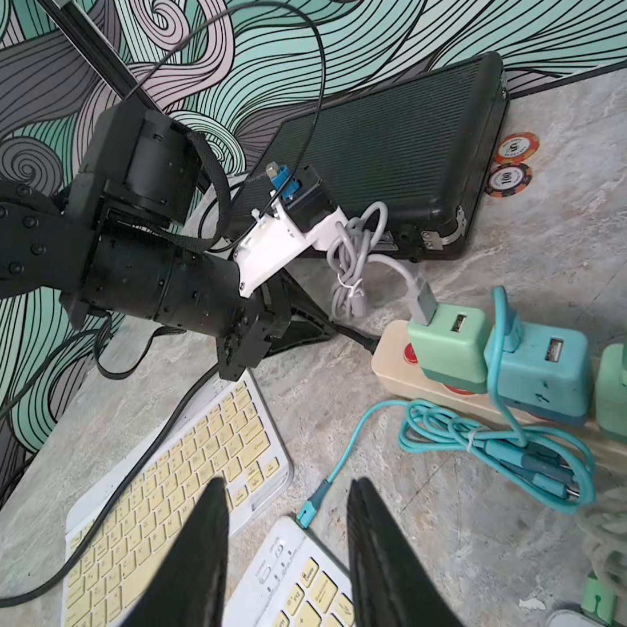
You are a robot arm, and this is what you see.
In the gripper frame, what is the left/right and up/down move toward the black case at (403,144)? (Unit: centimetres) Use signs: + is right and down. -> 11.5, -3.0
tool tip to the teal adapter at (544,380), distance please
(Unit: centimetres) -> 15.0
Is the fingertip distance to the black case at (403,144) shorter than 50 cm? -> yes
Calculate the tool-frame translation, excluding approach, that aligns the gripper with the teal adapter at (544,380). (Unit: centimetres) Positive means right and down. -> 12.2, 3.2
